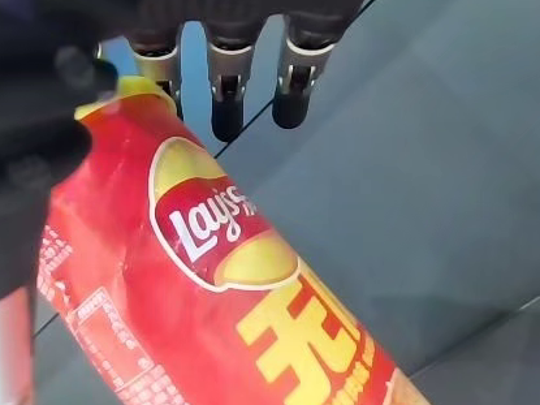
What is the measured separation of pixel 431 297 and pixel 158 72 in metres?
0.255

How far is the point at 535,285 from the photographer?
0.297 m

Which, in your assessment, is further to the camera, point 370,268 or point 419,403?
point 370,268

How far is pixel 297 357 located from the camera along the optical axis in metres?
0.087

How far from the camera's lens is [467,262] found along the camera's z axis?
300 mm

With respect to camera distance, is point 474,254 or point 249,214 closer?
point 249,214

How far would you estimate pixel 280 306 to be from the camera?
0.298 ft

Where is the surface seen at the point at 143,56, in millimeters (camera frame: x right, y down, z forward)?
(-38, -44, 118)

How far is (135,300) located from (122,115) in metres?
0.044

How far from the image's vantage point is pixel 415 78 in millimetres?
291

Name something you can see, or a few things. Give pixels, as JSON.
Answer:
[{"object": "red can", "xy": [219, 291]}]

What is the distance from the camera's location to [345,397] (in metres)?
0.087

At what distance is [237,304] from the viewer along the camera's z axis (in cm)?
8.8

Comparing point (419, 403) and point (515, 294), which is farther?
point (515, 294)

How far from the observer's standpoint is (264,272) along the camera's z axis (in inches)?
3.65

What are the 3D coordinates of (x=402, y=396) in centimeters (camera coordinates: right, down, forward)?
(2.7, 4.1, 9.4)

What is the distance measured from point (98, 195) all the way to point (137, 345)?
34mm

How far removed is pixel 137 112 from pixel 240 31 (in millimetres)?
33
